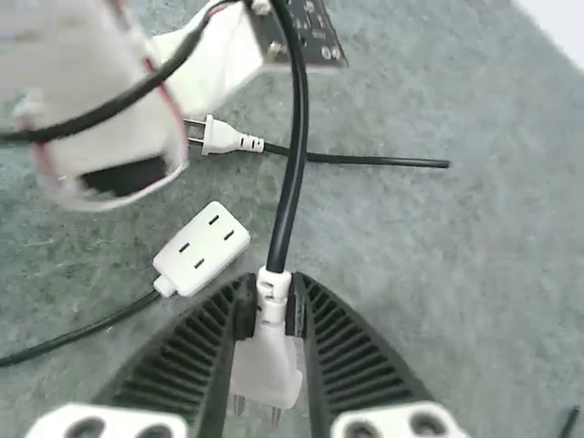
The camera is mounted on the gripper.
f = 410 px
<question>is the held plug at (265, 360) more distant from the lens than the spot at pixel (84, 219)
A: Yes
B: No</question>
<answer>B</answer>
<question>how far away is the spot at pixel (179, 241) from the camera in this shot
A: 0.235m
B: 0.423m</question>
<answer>A</answer>
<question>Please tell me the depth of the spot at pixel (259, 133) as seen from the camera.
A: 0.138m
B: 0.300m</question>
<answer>B</answer>
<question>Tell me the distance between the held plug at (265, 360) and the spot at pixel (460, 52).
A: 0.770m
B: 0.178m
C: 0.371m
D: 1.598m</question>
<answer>C</answer>
